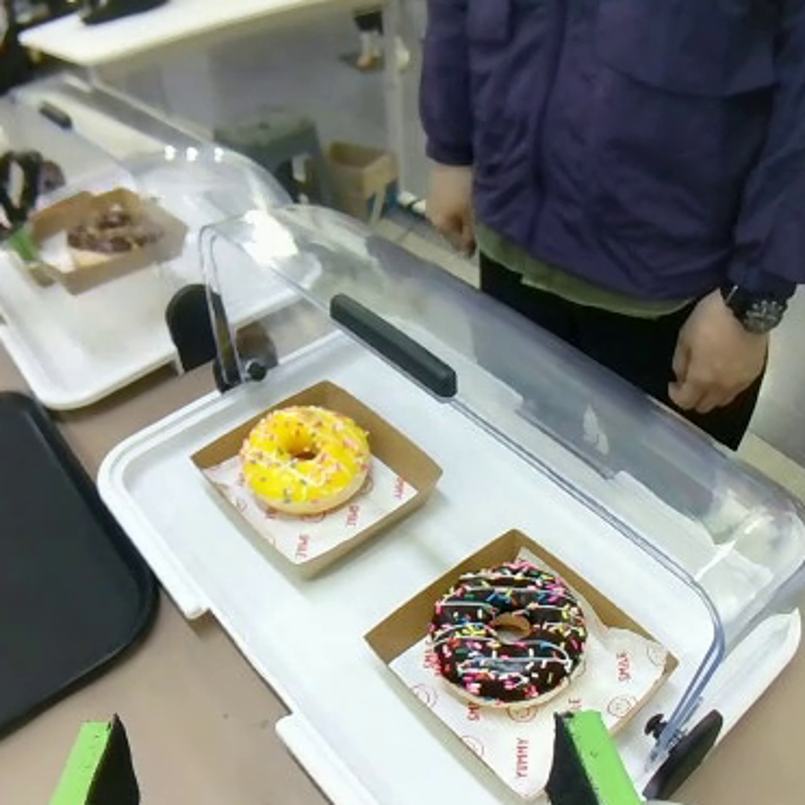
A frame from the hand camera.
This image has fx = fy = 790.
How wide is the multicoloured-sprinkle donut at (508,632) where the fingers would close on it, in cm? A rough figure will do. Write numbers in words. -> nine centimetres
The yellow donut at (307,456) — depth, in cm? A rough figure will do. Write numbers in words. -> fifty-nine centimetres
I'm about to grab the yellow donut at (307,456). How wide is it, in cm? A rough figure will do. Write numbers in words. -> nine centimetres
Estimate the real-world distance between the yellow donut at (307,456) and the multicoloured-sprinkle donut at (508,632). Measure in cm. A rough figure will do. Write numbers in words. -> twenty-one centimetres
